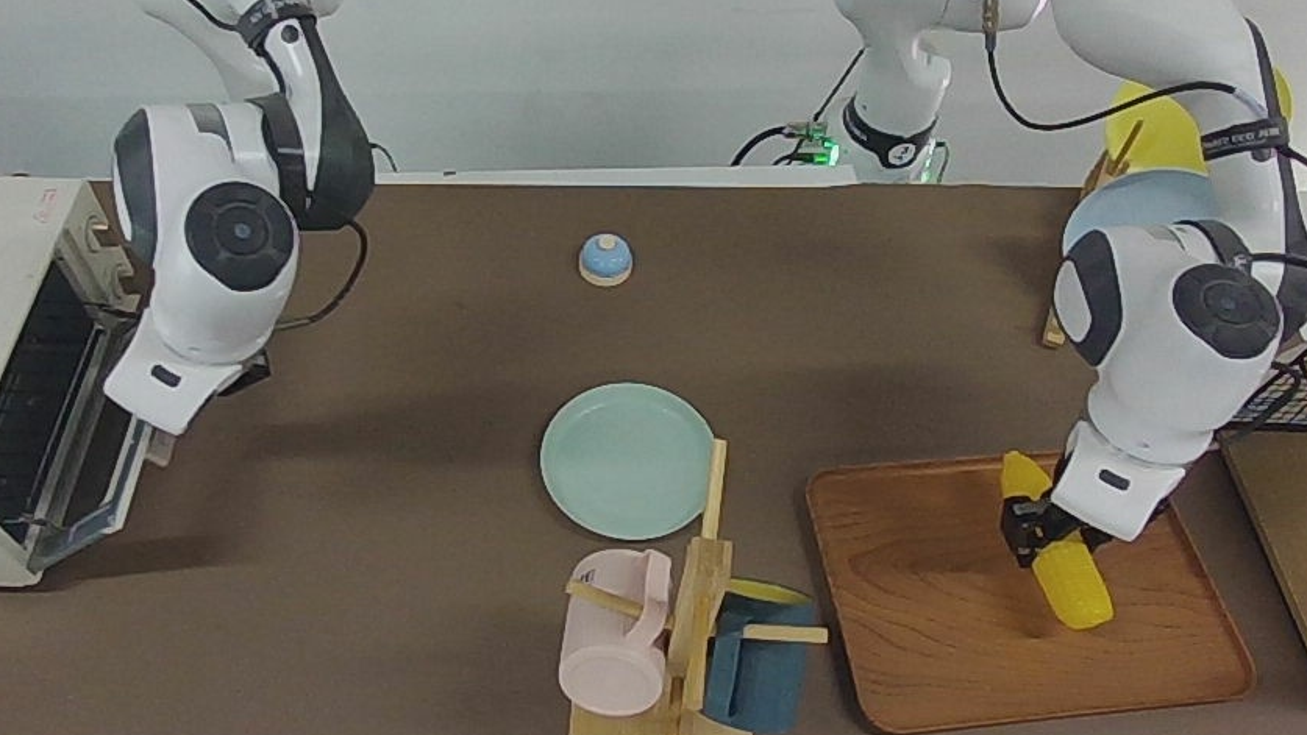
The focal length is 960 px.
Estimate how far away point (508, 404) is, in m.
1.050
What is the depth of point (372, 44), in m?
1.772
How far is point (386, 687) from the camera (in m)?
0.869
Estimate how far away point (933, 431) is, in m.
1.032
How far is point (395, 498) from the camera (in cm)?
98.1
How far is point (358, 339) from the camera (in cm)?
110.1
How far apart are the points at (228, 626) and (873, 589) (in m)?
0.612
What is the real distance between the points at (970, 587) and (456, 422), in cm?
54.3
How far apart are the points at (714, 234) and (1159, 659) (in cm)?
65.4
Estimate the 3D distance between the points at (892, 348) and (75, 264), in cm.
87.6
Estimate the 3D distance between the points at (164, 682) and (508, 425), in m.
0.407
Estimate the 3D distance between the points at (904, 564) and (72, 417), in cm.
85.5
